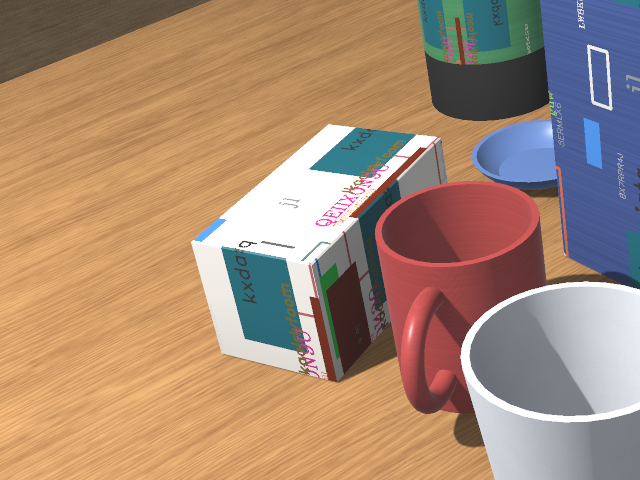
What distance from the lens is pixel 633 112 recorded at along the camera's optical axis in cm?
55.5

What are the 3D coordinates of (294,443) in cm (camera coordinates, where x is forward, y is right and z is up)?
(55.8, -1.2, -9.2)

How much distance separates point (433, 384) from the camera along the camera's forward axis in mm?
539

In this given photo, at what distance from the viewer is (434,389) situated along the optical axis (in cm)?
53.3

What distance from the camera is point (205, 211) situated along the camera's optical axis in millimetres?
764

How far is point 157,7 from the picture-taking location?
325.0 cm

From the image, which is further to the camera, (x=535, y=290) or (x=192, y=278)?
(x=192, y=278)

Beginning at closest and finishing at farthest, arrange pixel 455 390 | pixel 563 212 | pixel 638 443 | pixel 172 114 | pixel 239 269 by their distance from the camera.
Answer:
pixel 638 443 → pixel 455 390 → pixel 239 269 → pixel 563 212 → pixel 172 114

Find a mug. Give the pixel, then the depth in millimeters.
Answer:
(453, 287), 519 millimeters

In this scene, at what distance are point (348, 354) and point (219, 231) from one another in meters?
0.086

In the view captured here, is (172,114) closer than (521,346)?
No

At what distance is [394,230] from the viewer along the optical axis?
56.7cm

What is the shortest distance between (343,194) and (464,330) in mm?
110

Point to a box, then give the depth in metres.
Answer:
(312,250), 0.566 metres

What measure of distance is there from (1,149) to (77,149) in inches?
2.58

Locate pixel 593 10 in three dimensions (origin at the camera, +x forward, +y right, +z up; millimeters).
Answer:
(548, 122, 102)

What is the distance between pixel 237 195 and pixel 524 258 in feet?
0.947

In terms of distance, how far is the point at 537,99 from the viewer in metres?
0.798

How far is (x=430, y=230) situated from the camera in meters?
0.582
